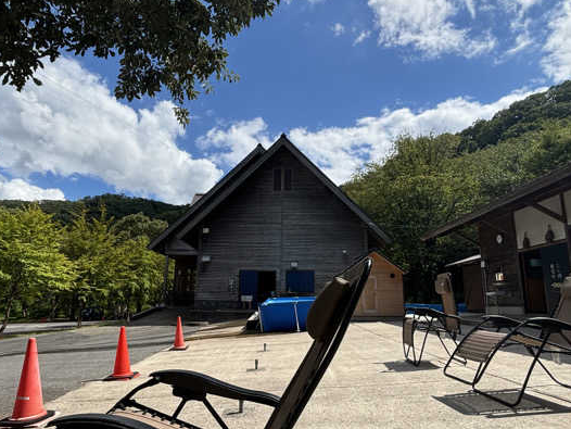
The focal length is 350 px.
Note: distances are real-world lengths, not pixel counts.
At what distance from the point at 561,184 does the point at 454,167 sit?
2355 centimetres

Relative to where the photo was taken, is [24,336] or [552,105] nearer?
[24,336]

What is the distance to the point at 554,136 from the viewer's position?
89.0ft

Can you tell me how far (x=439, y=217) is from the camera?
82.6 feet

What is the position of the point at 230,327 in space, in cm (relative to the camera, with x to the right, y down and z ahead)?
(-194, 396, 1193)

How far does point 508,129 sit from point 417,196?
22.8 metres

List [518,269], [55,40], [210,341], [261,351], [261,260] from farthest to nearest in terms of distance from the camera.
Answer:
1. [261,260]
2. [518,269]
3. [210,341]
4. [261,351]
5. [55,40]

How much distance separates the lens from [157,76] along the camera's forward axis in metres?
4.20

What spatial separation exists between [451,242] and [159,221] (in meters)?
39.8

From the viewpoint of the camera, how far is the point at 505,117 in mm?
43864

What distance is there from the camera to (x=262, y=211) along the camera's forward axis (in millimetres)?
17042

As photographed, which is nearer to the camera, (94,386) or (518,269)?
(94,386)

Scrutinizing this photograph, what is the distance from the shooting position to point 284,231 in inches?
663

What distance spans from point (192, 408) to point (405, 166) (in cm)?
3084

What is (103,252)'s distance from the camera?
22.0 m

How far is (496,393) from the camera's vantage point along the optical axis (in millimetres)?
3290

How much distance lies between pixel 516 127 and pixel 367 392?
44508 millimetres

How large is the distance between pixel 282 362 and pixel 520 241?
1076cm

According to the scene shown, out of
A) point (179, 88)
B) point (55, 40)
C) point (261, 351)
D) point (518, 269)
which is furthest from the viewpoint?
point (518, 269)

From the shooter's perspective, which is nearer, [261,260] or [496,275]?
[496,275]

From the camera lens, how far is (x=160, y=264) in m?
34.4

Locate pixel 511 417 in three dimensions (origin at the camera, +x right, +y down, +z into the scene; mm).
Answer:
(1699, 1548, 2703)

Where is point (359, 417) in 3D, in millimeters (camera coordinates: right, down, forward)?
(582, 1629, 2770)
